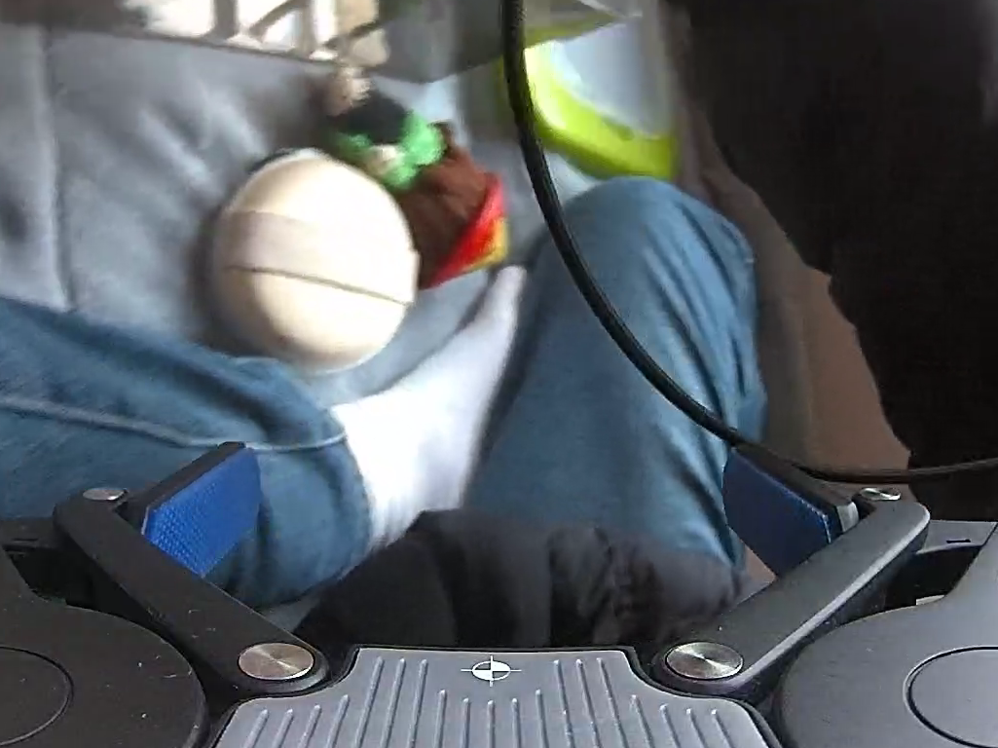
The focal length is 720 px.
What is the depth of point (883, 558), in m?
0.074
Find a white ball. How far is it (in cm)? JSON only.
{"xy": [312, 248], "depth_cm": 30.1}
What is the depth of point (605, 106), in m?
0.531
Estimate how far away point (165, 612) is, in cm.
6.7
